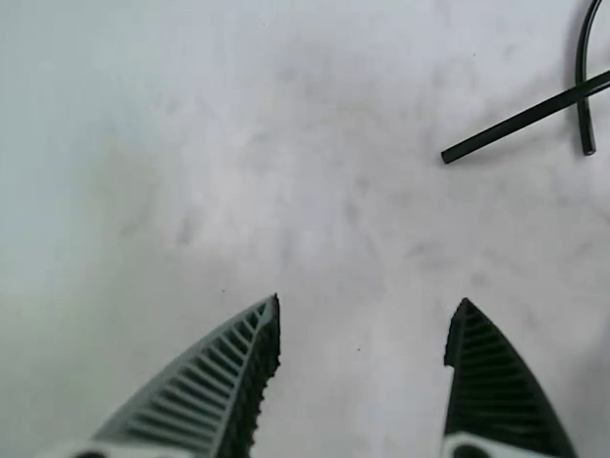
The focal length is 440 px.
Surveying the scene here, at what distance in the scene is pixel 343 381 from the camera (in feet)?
0.475

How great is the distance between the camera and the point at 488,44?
156 mm

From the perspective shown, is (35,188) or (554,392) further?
(35,188)

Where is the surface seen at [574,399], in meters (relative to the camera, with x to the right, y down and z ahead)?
(0.081, 0.051, 0.136)

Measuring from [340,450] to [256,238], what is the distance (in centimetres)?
7.3

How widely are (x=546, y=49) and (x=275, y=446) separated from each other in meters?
0.159

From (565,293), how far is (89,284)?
0.525 ft

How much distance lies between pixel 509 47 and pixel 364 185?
0.068 meters

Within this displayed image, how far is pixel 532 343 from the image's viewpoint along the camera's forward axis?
0.459 feet

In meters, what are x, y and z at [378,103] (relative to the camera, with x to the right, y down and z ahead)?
(0.026, -0.044, 0.158)

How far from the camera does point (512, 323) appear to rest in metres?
0.142

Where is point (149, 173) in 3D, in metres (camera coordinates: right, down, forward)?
(-0.058, -0.021, 0.165)

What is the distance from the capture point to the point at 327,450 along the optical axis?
142mm

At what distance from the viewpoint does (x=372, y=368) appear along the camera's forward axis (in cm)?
14.4

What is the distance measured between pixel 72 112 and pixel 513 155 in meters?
0.163

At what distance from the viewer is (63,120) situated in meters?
0.173

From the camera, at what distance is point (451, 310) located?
14.4 cm

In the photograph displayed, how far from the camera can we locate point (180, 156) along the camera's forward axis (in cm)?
16.5

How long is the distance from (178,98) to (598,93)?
14.6 cm

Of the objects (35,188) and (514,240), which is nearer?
(514,240)

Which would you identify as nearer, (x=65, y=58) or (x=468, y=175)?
(x=468, y=175)
